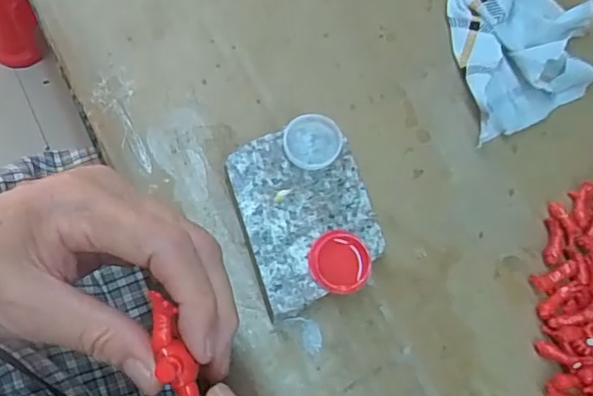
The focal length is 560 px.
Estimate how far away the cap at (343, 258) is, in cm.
25.5
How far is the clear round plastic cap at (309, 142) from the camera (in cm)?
26.9
